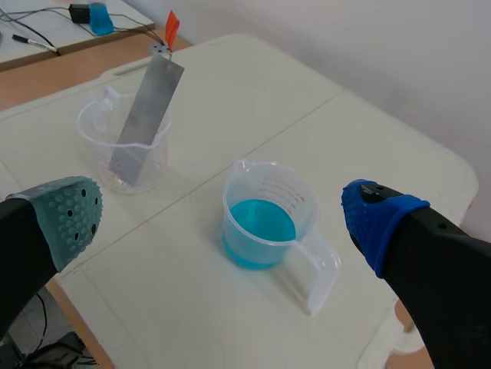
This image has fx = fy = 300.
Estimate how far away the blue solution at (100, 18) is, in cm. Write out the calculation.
True size ~ 5.7 cm
Opposite edges: (89, 19), (108, 18)
Apparent size = sqrt((108 - 89)**2 + (19 - 18)**2) = 19 px
Distance = focal length * true size / apparent size = 300 * 5.7 / 19 = 90.0 cm
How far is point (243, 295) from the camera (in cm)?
30.9
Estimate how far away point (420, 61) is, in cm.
58.1
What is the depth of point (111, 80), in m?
0.481
